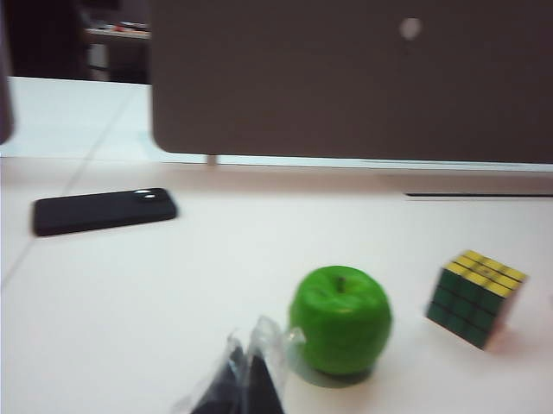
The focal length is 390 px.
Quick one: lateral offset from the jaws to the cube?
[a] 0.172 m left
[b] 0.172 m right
b
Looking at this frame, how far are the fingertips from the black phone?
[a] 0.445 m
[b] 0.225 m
a
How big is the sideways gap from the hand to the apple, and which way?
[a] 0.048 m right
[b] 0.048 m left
a
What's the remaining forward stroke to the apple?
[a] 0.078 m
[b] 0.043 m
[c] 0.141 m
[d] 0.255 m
c
